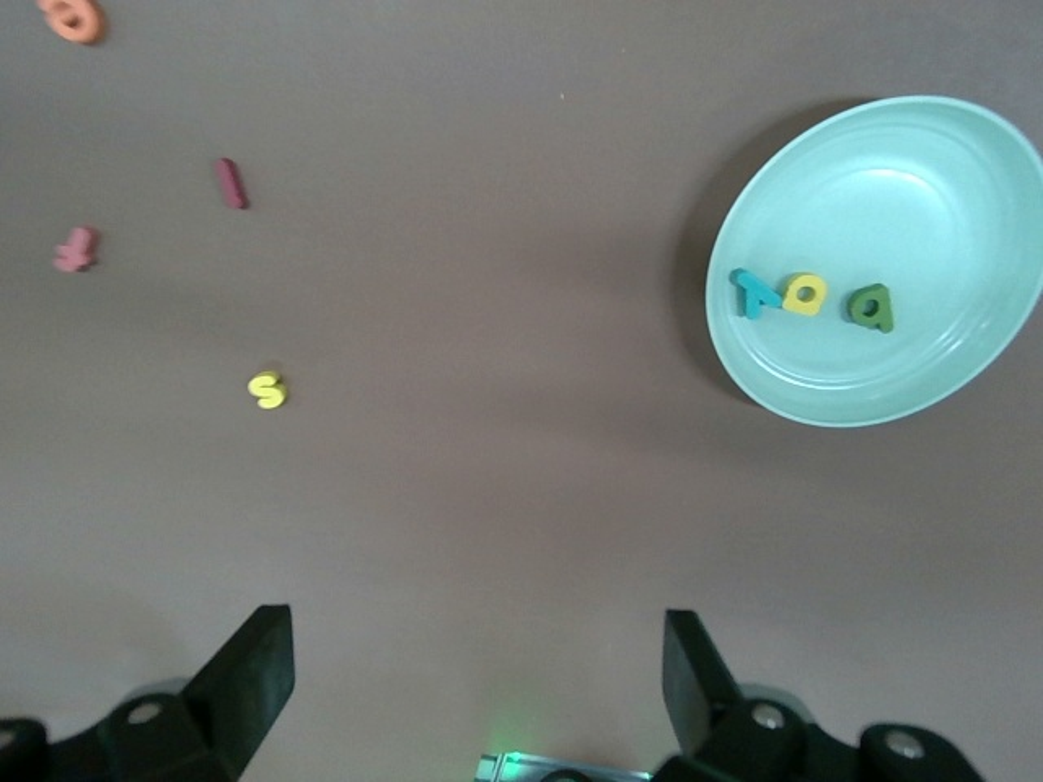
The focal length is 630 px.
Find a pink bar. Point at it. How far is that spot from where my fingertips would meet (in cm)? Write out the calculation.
Where the fingertips would meet: at (484, 623), depth ≈ 16.4 cm
Pink bar: at (233, 191), depth ≈ 37.6 cm
Forward = object depth − fingertip depth = 37.6 − 16.4 = 21.2 cm
Right of the fingertips ≈ -16.4 cm
Down from the fingertips ≈ -18.1 cm
Straight-line distance = √(forward² + right² + down²) = √(21.2² + (-16.4)² + (-18.1)²) = 32.3 cm
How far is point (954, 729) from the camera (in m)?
0.579
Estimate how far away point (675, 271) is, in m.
0.398
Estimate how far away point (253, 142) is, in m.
0.370
